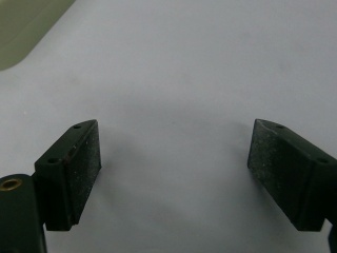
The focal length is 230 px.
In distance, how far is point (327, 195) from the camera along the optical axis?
0.07 metres

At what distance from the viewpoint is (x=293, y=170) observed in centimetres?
7.1

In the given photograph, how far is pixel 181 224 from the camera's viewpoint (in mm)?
96

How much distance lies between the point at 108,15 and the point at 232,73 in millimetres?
96

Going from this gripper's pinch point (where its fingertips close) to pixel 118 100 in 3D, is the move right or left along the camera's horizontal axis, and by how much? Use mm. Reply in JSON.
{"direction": "left", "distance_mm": 30}

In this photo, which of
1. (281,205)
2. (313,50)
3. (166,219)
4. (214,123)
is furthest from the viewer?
(313,50)

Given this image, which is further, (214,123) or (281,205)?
(214,123)

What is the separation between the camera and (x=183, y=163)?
0.11m

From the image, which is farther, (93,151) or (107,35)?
(107,35)

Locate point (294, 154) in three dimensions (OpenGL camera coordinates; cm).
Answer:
(3.7, -0.8, -7.0)

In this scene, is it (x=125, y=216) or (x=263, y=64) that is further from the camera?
(x=263, y=64)

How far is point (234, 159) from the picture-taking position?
0.11 meters

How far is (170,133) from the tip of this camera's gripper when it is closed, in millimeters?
5

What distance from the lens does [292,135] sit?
7.8 centimetres

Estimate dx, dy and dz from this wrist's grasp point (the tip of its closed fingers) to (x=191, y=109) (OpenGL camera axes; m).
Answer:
(0.010, 0.016, -0.010)

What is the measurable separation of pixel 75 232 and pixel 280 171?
0.08 m

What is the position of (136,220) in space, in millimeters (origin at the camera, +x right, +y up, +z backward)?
(-14, -40, -96)

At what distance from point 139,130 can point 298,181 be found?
0.238 feet

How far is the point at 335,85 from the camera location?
131 mm

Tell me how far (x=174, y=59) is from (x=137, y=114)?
0.04m

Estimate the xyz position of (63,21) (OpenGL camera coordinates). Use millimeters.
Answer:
(-73, 73, -155)

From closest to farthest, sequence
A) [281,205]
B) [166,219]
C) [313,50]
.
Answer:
[281,205] < [166,219] < [313,50]

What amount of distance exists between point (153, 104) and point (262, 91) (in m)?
0.06

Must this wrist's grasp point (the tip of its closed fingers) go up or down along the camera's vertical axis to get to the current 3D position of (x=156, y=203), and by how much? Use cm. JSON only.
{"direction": "down", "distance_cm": 2.7}

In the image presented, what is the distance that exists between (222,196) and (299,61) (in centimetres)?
9.5

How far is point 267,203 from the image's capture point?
101mm

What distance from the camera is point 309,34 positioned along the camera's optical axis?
15.0 centimetres
